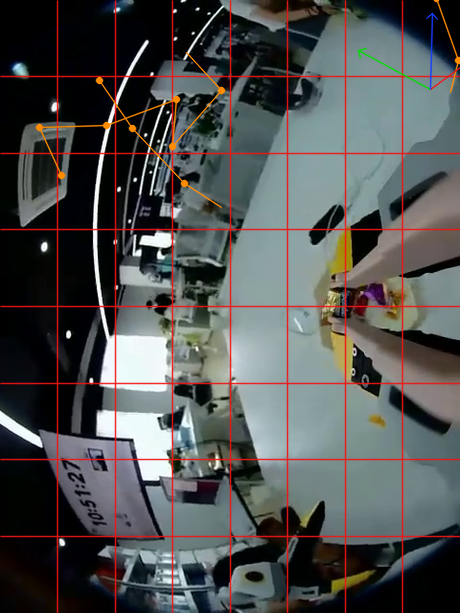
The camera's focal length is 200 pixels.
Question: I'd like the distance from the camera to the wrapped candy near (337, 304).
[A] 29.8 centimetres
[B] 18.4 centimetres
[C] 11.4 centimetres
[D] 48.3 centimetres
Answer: C

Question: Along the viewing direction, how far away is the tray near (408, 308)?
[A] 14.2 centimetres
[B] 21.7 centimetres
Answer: B

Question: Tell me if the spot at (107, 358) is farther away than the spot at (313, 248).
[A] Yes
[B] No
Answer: A

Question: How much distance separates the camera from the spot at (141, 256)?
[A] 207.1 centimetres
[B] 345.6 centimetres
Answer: B

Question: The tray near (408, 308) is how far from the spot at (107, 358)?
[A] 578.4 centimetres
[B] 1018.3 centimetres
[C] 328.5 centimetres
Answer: A

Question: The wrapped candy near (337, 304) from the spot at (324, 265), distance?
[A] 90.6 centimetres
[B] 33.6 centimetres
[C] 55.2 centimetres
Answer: B

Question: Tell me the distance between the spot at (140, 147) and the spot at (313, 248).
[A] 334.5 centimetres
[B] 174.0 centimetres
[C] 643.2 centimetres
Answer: C

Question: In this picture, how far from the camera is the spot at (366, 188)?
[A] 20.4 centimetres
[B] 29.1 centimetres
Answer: B

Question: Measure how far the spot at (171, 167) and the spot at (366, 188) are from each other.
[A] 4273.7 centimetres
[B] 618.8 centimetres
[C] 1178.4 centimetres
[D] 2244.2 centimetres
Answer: B

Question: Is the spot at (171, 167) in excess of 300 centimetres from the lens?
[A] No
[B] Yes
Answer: B

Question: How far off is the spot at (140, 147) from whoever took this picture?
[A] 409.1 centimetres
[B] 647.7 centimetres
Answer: A

